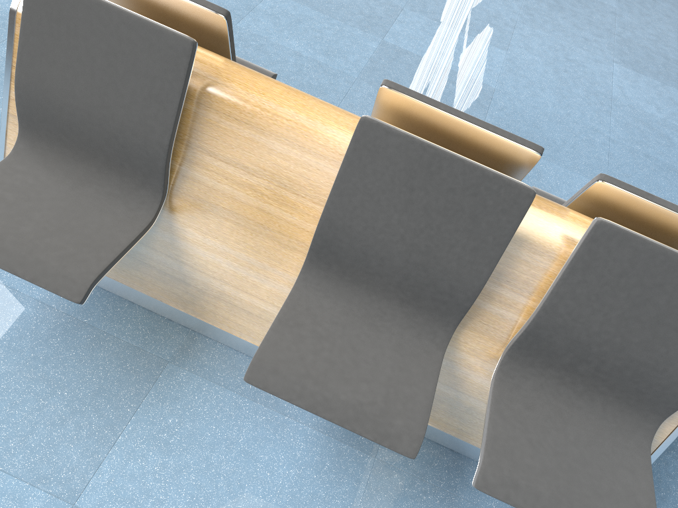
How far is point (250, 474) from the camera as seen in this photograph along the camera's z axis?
5.76 feet

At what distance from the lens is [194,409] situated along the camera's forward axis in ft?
6.03

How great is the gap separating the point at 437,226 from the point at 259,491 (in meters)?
0.94

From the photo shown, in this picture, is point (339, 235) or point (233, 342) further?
point (233, 342)

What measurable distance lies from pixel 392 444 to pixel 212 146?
3.18 ft

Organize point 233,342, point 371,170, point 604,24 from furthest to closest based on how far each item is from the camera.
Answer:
point 604,24
point 233,342
point 371,170

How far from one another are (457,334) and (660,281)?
0.57 m

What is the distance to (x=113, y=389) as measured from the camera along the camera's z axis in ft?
5.95

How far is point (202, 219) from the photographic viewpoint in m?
1.82

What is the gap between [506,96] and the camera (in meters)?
3.49

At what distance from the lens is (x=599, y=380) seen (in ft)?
5.52

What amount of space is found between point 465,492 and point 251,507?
69 centimetres

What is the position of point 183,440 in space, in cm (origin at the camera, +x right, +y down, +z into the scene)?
(-47, 56, 177)

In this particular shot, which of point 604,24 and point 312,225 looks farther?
point 604,24

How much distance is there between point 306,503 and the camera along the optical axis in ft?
5.72

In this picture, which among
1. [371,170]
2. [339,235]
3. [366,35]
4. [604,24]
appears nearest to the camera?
[371,170]

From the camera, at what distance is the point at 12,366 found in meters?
1.78

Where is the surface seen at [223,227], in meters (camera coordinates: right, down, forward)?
(-0.36, -0.08, 1.81)

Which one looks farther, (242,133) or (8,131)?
(8,131)

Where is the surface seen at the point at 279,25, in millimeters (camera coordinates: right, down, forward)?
(-343, -1309, 3361)

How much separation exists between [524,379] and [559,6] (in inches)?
149

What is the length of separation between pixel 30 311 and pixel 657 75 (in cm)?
425

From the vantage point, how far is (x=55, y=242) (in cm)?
162
